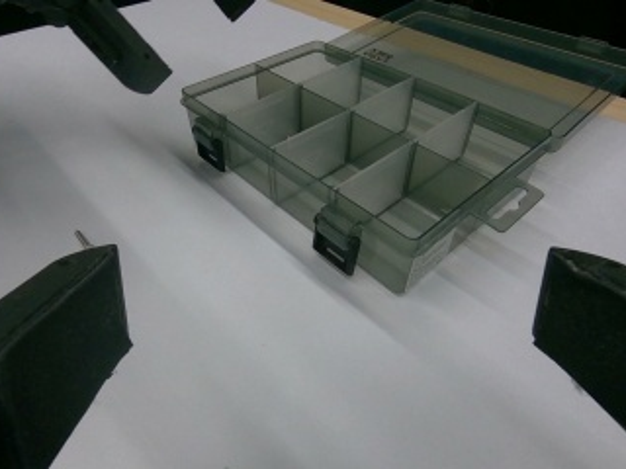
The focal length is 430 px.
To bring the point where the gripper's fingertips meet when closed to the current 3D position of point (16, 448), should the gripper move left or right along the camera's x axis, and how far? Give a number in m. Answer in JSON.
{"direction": "left", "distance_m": 0.044}

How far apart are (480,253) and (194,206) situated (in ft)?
0.552

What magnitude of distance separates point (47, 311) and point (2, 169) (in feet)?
0.958

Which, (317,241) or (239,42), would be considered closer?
(317,241)

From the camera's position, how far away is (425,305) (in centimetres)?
21.1

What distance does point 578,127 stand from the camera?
26.8cm

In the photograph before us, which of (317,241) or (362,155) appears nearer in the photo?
(317,241)

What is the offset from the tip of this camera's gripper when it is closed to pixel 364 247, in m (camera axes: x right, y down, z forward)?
(0.022, 0.000, 0.097)

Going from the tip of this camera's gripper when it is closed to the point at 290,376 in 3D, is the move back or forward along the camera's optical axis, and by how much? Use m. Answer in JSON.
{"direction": "forward", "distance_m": 0.070}

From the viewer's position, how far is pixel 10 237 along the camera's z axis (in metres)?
0.239

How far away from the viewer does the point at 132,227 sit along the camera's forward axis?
24.6cm

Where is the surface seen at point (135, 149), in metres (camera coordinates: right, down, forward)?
(-0.129, -0.062, 0.303)

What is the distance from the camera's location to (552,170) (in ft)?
0.949

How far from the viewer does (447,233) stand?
20.4 cm

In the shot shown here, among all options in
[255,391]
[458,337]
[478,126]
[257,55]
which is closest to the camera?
[255,391]

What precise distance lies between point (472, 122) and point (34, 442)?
27.8cm

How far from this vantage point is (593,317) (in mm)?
76

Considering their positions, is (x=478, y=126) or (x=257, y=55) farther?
(x=257, y=55)

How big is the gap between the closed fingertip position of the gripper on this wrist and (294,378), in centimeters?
9.0

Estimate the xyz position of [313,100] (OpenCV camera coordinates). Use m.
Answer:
(0.000, -0.089, 0.282)

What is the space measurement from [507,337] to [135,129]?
288 mm

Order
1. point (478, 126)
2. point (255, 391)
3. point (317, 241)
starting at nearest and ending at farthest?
1. point (255, 391)
2. point (317, 241)
3. point (478, 126)

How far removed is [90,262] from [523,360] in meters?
0.183

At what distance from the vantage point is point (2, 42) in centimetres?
44.6

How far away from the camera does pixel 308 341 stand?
195 millimetres

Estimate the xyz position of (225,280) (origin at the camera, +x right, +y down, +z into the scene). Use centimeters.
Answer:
(-4.5, 2.4, 22.0)

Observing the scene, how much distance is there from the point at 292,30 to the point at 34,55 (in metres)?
0.272
